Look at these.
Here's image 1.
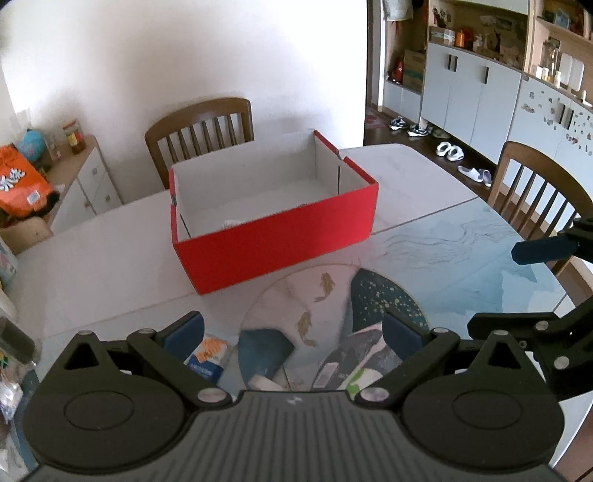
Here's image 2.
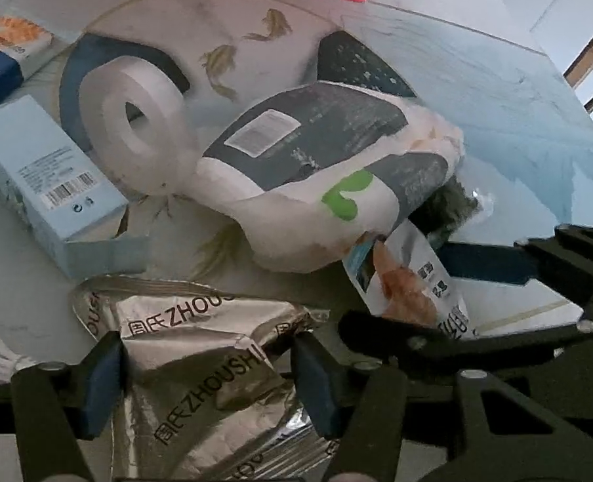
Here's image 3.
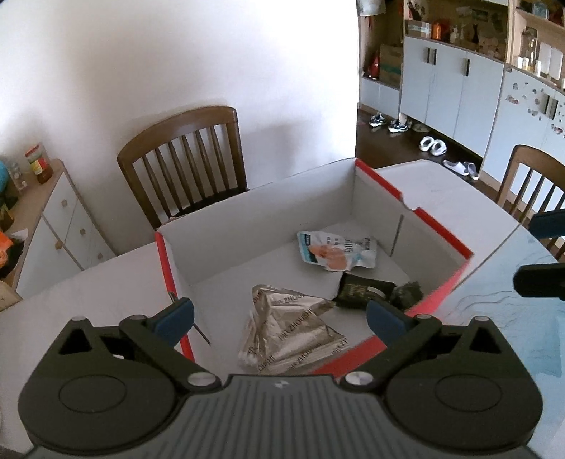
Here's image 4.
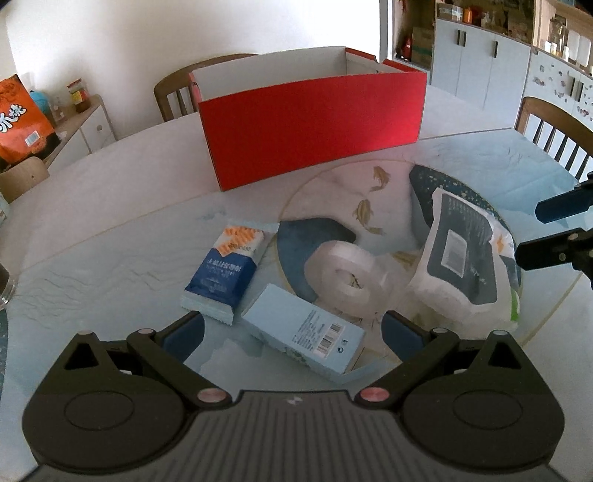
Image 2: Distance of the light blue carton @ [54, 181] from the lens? 6.4 in
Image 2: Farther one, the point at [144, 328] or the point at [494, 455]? The point at [144, 328]
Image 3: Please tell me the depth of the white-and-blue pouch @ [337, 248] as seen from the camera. 14.0 in
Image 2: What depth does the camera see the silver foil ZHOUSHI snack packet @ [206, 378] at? 5.3 in
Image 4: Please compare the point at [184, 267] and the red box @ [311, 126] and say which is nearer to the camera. The point at [184, 267]
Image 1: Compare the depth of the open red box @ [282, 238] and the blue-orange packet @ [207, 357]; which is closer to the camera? The blue-orange packet
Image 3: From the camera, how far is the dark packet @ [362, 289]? 11.5 in
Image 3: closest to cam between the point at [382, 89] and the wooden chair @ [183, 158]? The wooden chair @ [183, 158]
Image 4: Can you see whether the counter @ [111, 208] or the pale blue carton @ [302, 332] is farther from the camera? The counter
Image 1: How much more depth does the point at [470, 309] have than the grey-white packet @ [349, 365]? 2.9 in
